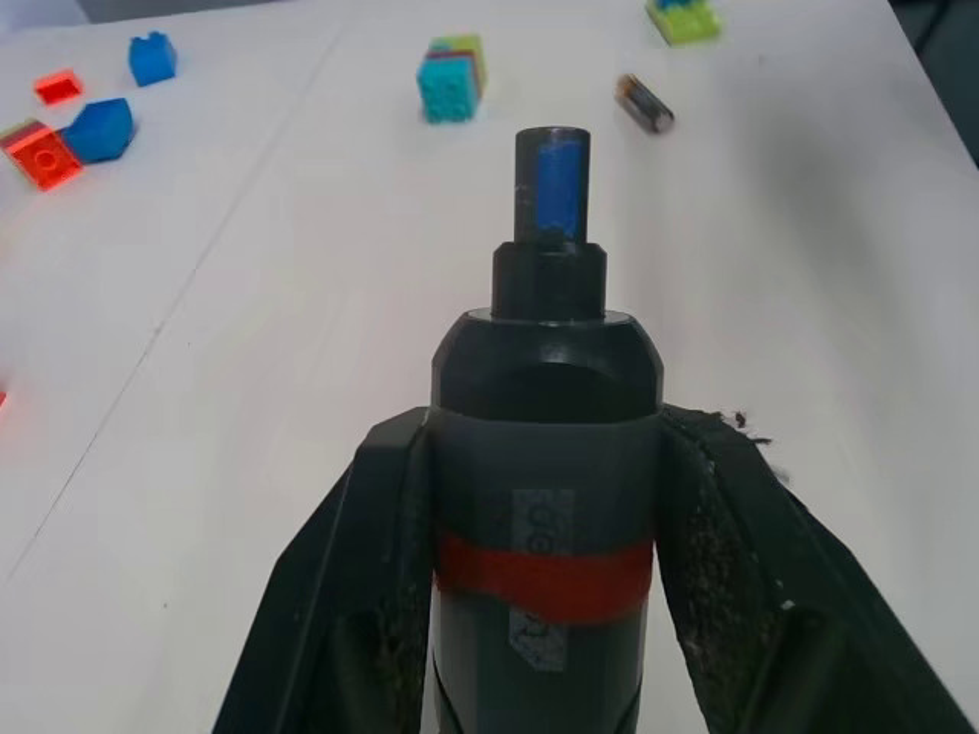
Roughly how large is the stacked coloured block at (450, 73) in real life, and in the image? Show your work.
True size ≈ 5.6 cm
Edges: (450, 35), (450, 123)
Apparent size = 123 − 35 = 88 px
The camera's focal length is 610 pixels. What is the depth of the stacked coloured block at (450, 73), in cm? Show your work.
Depth = focal length × true size ÷ apparent size = 610 × 5.6 ÷ 88 = 38.8 cm
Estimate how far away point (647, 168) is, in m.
0.324
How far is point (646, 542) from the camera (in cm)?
8.5
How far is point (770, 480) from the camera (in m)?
0.070
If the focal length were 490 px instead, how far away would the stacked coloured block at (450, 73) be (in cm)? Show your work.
Depth = focal length × true size ÷ apparent size = 490 × 5.6 ÷ 88 = 31.2 cm
